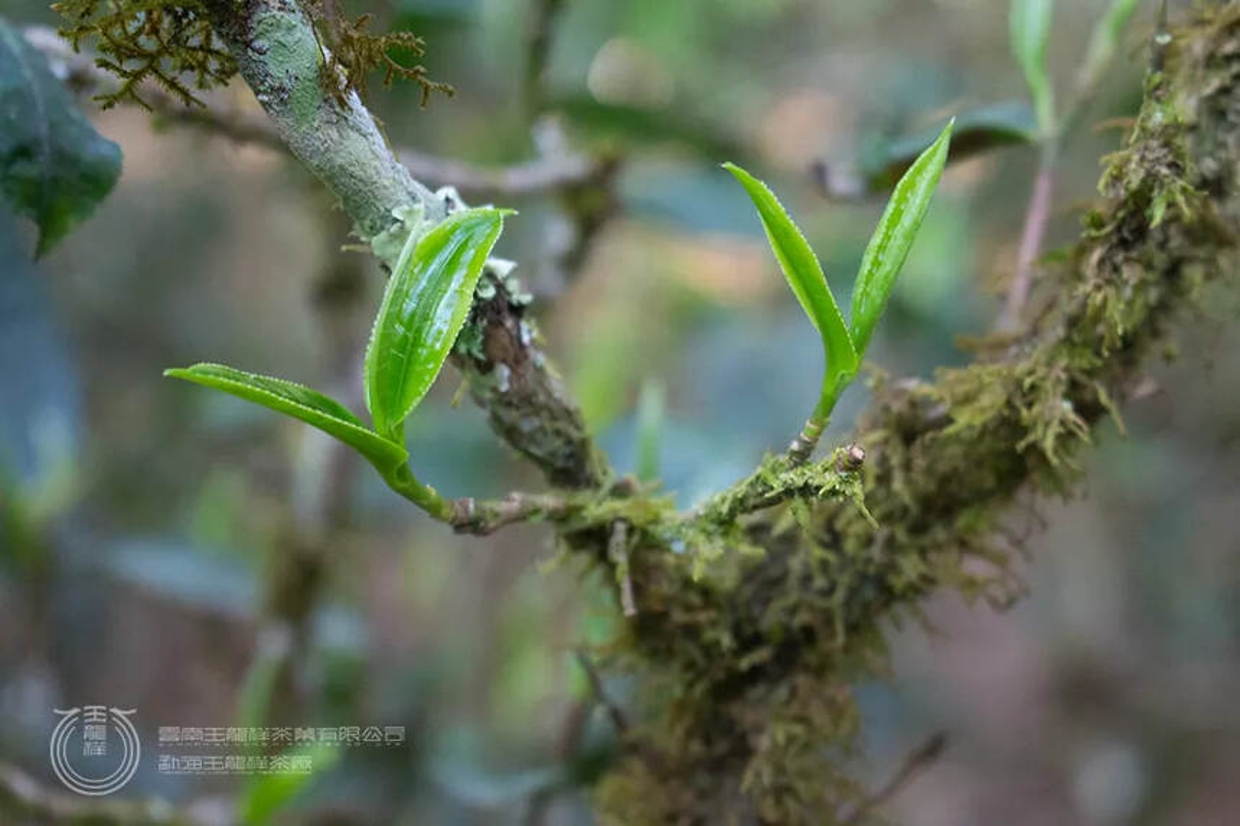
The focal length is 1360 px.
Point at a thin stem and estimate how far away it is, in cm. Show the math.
Pixel: (1031, 238)
Edge pixels: (1008, 332), (1056, 136)
Apparent size = √((1056 - 1008)² + (332 - 136)²) = 202 px
Physical size ≈ 3.1 cm
Depth = focal length × physical size / apparent size = 1360 × 3.1 / 202 = 20.9 cm
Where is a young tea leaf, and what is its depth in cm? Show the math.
Pixel: (299, 408)
Edge pixels: (166, 371), (405, 454)
Apparent size = √((405 - 166)² + (454 - 371)²) = 253 px
Physical size ≈ 2.7 cm
Depth = focal length × physical size / apparent size = 1360 × 2.7 / 253 = 14.5 cm
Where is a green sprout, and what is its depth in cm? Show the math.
Pixel: (865, 284)
Edge pixels: (790, 457), (949, 123)
Apparent size = √((949 - 790)² + (457 - 123)²) = 370 px
Physical size ≈ 4.1 cm
Depth = focal length × physical size / apparent size = 1360 × 4.1 / 370 = 15.1 cm
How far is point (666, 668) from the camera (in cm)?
19.7
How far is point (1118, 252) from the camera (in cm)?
17.4
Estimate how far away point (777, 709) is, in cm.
19.4
